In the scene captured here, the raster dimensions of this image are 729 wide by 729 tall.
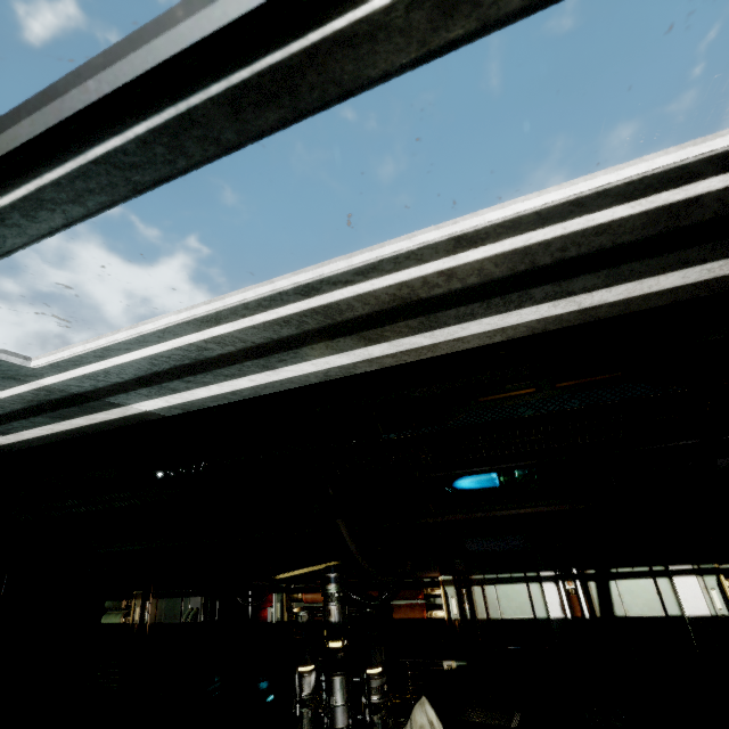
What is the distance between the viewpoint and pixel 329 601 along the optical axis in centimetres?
552

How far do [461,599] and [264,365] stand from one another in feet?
22.6

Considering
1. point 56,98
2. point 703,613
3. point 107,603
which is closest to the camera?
point 56,98

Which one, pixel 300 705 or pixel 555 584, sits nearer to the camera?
pixel 300 705

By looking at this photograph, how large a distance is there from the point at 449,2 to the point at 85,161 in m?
0.46

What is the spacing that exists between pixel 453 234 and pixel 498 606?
23.6 feet

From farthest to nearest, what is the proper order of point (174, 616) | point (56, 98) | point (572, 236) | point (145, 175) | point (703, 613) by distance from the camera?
point (174, 616)
point (703, 613)
point (572, 236)
point (145, 175)
point (56, 98)

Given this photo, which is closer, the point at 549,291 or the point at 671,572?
the point at 549,291

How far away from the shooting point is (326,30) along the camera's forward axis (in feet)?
1.18

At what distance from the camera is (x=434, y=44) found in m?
0.38

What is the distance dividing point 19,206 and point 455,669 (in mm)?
7787

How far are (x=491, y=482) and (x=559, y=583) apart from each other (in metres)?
1.86

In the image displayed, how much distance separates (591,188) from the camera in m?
0.58

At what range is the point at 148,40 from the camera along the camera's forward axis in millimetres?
321

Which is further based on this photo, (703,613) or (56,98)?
(703,613)

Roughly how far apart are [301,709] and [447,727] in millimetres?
2120

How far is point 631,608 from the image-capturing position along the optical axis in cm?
548

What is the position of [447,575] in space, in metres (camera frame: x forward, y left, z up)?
(6.44, -1.46, -3.73)

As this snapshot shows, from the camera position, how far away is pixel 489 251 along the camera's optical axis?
0.70 m

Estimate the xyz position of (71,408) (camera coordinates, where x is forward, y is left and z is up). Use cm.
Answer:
(128, 103, -15)

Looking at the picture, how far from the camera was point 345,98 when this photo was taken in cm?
42

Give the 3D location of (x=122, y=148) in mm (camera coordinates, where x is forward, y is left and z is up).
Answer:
(451, 299, 267)

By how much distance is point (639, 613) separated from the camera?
5.43m
